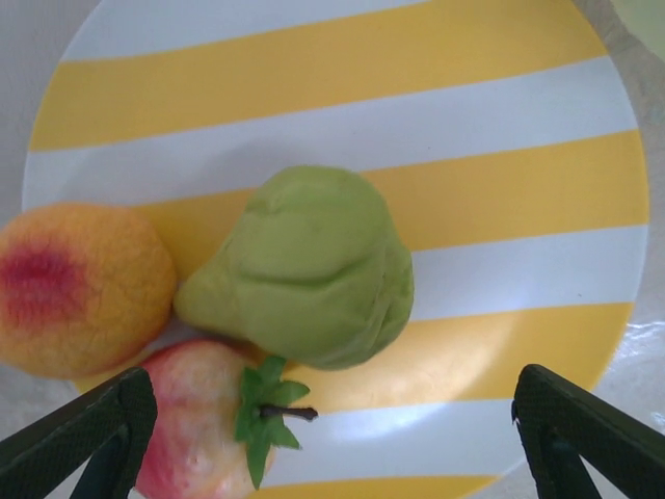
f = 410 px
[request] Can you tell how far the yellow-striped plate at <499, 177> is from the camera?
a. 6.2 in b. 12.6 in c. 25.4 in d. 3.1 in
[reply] a
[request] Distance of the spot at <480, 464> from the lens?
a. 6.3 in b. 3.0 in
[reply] a
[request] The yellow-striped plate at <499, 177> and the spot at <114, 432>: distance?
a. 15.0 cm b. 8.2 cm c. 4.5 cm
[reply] a
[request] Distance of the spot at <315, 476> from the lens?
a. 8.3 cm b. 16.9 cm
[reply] b
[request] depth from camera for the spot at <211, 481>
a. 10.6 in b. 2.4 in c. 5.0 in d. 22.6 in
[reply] c
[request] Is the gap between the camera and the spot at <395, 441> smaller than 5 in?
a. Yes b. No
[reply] b
